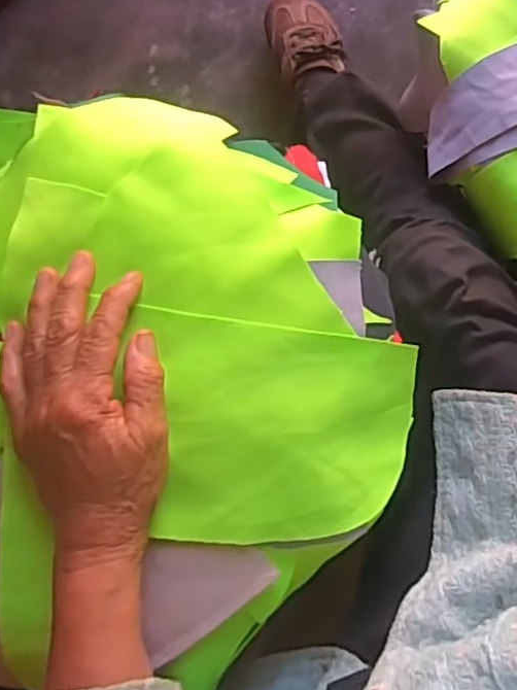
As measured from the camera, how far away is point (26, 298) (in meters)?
0.41

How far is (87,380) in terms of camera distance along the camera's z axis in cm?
37.0

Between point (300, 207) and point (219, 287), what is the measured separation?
0.242ft

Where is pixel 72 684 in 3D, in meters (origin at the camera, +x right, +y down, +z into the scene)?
(-0.087, 0.158, 0.357)

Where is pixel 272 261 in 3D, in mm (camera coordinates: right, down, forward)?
(9, -53, 395)

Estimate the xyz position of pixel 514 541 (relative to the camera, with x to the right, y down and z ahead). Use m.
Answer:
(0.169, 0.125, 0.436)

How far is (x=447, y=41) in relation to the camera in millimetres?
503

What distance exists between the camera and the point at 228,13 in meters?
0.87

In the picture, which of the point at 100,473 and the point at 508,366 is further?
the point at 508,366

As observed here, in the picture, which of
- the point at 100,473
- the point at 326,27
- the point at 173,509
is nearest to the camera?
the point at 100,473

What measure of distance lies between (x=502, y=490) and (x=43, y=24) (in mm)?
888

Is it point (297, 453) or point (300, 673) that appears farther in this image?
point (300, 673)

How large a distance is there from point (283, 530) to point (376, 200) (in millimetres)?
316

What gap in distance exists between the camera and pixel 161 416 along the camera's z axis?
1.255 ft

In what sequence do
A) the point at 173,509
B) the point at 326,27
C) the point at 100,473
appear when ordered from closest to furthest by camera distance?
the point at 100,473 < the point at 173,509 < the point at 326,27

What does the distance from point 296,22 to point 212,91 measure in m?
0.17

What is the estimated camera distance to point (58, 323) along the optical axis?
15.08 inches

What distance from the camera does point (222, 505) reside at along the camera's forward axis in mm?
404

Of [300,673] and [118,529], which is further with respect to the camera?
[300,673]

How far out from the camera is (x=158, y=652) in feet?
1.37

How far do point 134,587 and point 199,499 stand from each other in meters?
0.05

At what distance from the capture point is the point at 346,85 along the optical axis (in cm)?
69.1

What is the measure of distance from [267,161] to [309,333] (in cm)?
12.0
